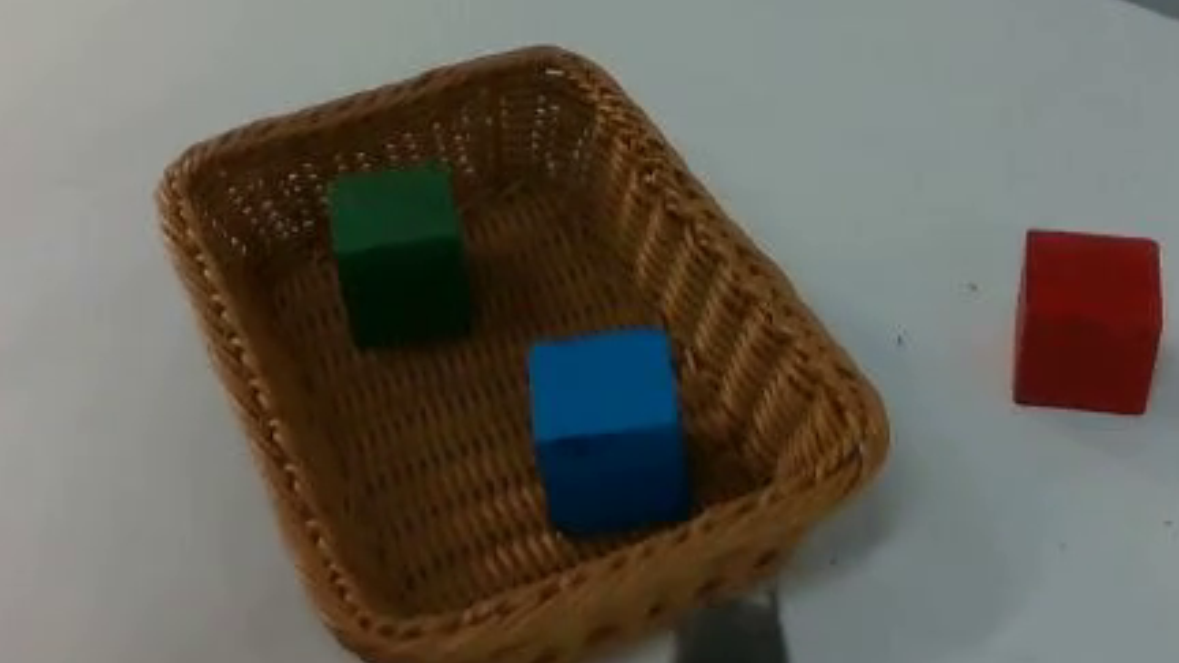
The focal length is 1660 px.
Does a tool sliding straight from the blue cube @ <609, 448> to the green cube @ <391, 216> move toward the image's right edge?
A) yes B) no
Answer: B)
If both were moved onto an empty tray, which would take up more of its surface, the basket @ <391, 454> or the blue cube @ <609, 448>?
A) the blue cube B) the basket
Answer: B)
If the camera image is displayed rotated a half-turn, which side, right or left, would the blue cube @ <609, 448> be on relative to the red cube @ <1090, 323>?
A) right B) left
Answer: A)
Going from the bottom of the image toward the top, which do you get to later: the red cube @ <1090, 323> or the blue cube @ <609, 448>?
A) the red cube B) the blue cube
Answer: A)
If the photo were a map with north at the top, would the red cube @ <1090, 323> be north of the blue cube @ <609, 448>?
A) yes B) no
Answer: A)
